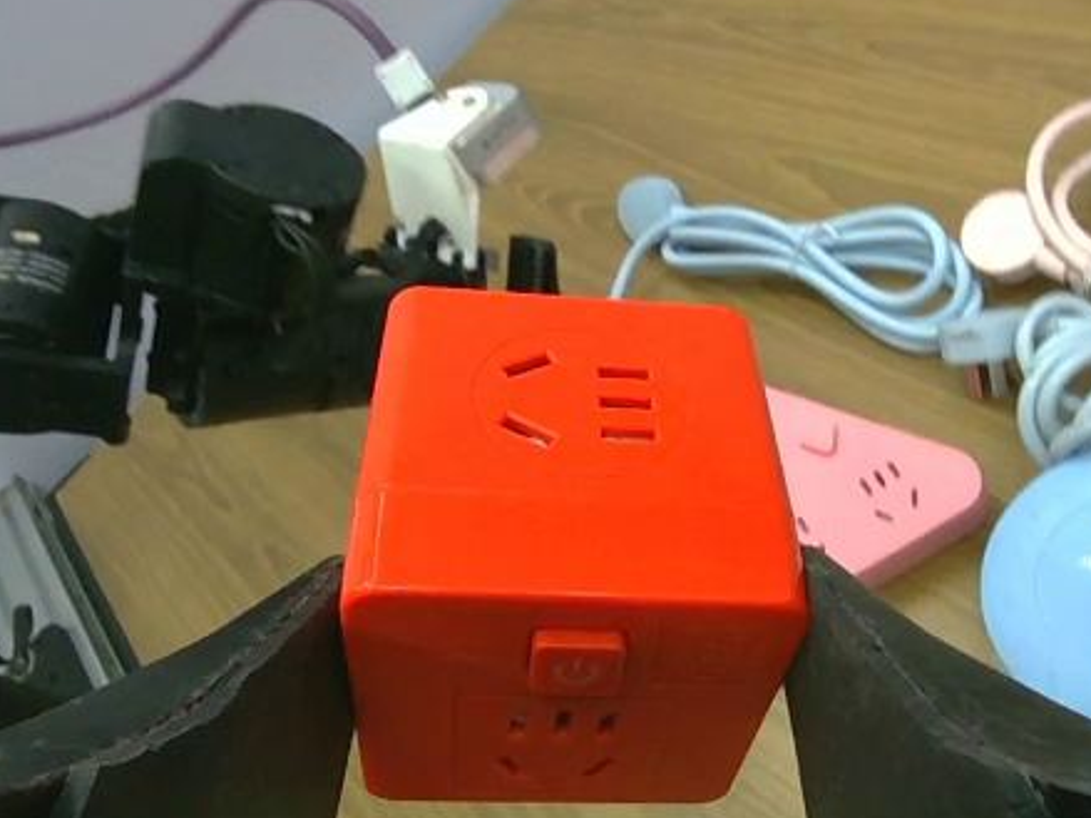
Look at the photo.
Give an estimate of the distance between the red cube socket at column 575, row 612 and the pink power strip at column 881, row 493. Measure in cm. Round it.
About 28cm.
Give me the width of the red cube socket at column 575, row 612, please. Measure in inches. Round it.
Roughly 2in.
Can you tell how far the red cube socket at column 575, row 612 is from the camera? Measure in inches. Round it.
The depth is 5in.
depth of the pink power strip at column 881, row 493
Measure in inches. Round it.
Close to 15in.
